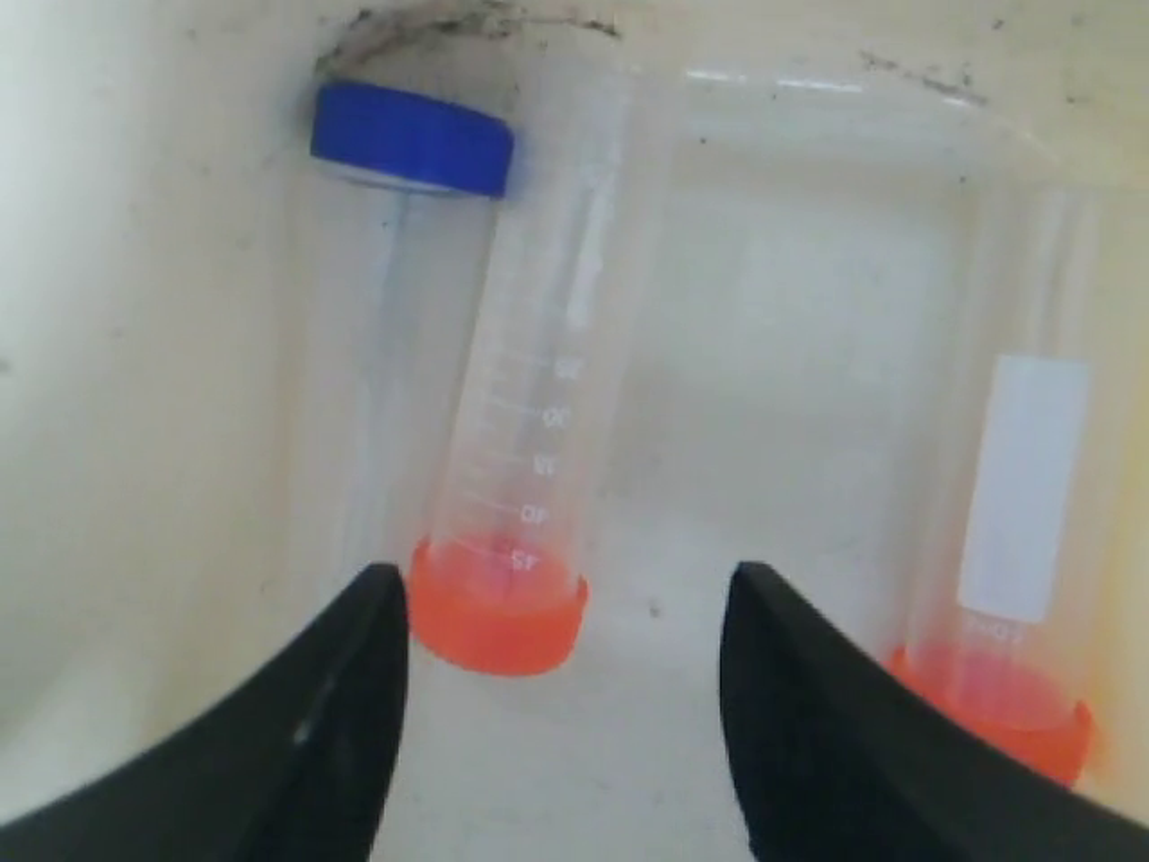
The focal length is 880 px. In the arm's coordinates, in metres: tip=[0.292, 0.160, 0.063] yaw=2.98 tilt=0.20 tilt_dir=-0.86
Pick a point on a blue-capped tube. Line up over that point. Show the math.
Blue-capped tube: at (413, 140)
Where the gripper would land: (609, 491)
Offset right in the picture ≈ -0.031 m
Offset up in the picture ≈ 0.065 m
Picture right, in the arm's axes = (cos(yaw), sin(yaw)) = (cos(2.98), sin(2.98)) = (-0.987, 0.161)
Picture up, in the arm's axes = (-sin(yaw), cos(yaw)) = (-0.161, -0.987)
Move = offset right × picture right + offset up × picture up = -0.031 × (-0.987, 0.161) + 0.065 × (-0.161, -0.987) = (0.020, -0.069) m
New position = tip + move = (0.292, 0.160) + (0.020, -0.069) = (0.312, 0.091) m
Length of the move = √(0.020² + (-0.069)²) = 0.072 m
Lined up already (within 0.02 m)? 0.072 ≥ 0.02, so no
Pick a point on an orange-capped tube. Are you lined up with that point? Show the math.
Orange-capped tube: at (499, 620)
Where the gripper would land: (609, 491)
Offset right in the picture ≈ -0.017 m
Offset up in the picture ≈ -0.017 m
Picture right, in the arm's axes = (cos(yaw), sin(yaw)) = (cos(2.98), sin(2.98)) = (-0.987, 0.161)
Picture up, in the arm's axes = (-sin(yaw), cos(yaw)) = (-0.161, -0.987)
Move = offset right × picture right + offset up × picture up = -0.017 × (-0.987, 0.161) + (-0.017) × (-0.161, -0.987) = (0.020, 0.014) m
New position = tip + move = (0.292, 0.160) + (0.020, 0.014) = (0.312, 0.174) m
Length of the move = √(0.020² + 0.014²) = 0.024 m
Lined up (within 0.02 m)? 0.024 ≥ 0.02, so no
